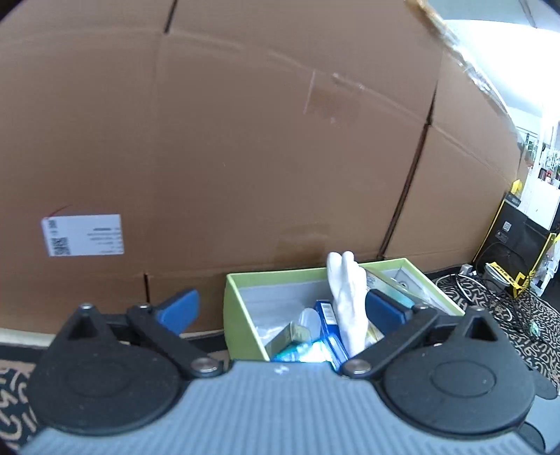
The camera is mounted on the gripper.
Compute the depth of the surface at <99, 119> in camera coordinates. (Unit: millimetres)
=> 150
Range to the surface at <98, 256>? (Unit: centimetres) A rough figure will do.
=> 20
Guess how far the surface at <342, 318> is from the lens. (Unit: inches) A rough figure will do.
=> 10
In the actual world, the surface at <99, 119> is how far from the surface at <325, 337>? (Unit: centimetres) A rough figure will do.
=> 29
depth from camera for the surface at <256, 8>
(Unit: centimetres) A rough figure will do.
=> 16
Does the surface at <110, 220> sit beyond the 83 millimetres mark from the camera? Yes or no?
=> yes
